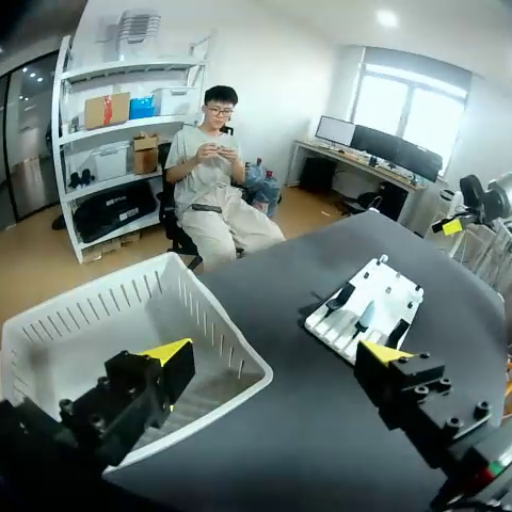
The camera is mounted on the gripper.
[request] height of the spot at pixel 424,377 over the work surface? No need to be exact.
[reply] 214 millimeters
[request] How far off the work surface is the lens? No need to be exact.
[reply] 282 millimeters
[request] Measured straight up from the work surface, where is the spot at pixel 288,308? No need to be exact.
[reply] 0 millimeters
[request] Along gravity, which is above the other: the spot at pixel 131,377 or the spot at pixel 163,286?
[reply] The spot at pixel 131,377
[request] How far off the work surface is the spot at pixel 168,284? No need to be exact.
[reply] 31 millimeters
